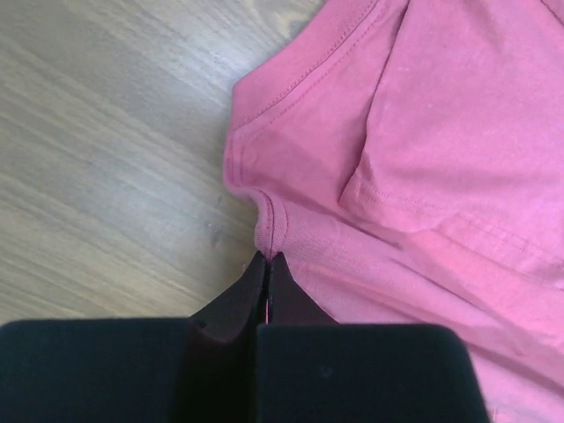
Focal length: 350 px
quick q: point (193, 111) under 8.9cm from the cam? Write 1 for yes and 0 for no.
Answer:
0
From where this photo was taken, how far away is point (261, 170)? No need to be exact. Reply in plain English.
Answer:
From where the picture was taken, point (261, 170) is about 20cm away.
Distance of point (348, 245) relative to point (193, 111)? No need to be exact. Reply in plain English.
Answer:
The actual distance between point (193, 111) and point (348, 245) is close to 12cm.
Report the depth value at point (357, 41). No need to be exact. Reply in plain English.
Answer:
The depth of point (357, 41) is 19cm.
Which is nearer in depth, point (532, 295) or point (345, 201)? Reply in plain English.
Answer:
Weighing point (532, 295) against point (345, 201) for camera distance, the nearer is point (345, 201).
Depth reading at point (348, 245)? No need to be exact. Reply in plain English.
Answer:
Point (348, 245) sits 20cm from the camera.
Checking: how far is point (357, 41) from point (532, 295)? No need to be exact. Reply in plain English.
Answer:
The distance separating point (357, 41) and point (532, 295) is roughly 21cm.
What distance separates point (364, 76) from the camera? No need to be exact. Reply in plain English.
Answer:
The depth of point (364, 76) is 20cm.
